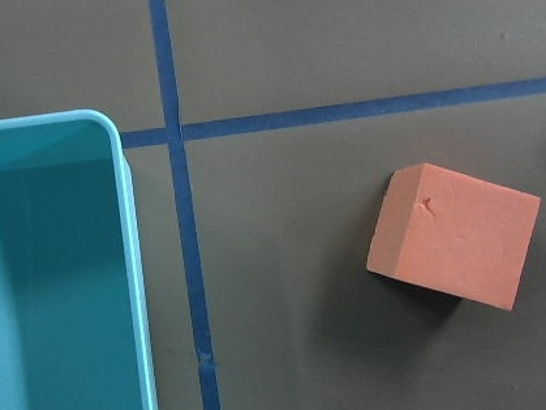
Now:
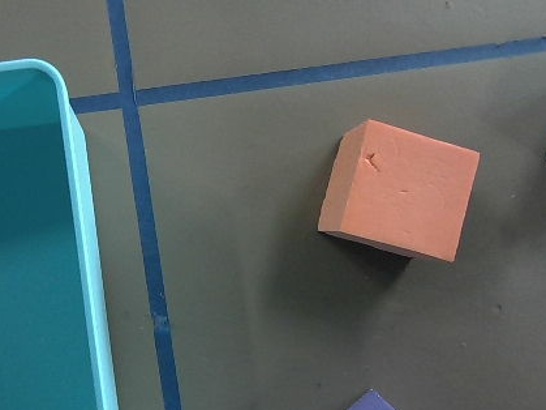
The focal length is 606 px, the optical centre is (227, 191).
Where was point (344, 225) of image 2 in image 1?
[398, 271]
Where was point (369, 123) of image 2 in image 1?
[425, 166]
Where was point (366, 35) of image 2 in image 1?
[418, 69]
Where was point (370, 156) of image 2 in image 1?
[426, 201]
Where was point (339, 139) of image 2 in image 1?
[389, 175]
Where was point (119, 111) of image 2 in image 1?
[164, 146]
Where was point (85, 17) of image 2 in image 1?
[132, 51]
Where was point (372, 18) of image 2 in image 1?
[424, 51]
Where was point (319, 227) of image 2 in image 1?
[369, 267]
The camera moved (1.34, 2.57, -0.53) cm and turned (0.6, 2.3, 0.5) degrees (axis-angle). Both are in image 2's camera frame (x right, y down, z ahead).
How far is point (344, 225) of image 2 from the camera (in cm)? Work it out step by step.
Match in image 1: (398, 271)
Lens distortion: small
With the camera's turn undone = (398, 271) rotated by (-0.6, -2.3, -0.5) degrees = (373, 275)
Disparity in y = 275 − 225 = 50 px
Pixels from centre = 275 − 191 = 84 px
Depth = (focal length × move down − pixels from centre × move ahead) / disparity = (606 × 2.57 − 84 × (-0.53)) / 50 = (1557.42 − (-44.52)) / 50 = 1601.94 / 50 = 32.0 cm
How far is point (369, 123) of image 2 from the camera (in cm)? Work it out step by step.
Match in image 1: (425, 166)
Lens distortion: small
With the camera's turn undone = (425, 166) rotated by (-0.6, -2.3, -0.5) degrees = (398, 171)
Disparity in y = 171 − 123 = 48 px
Pixels from centre = 171 − 191 = -20 px
Depth = (focal length × move down − pixels from centre × move ahead) / disparity = (606 × 2.57 − (-20) × (-0.53)) / 48 = (1557.42 − 10.6) / 48 = 1546.82 / 48 = 32.2 cm
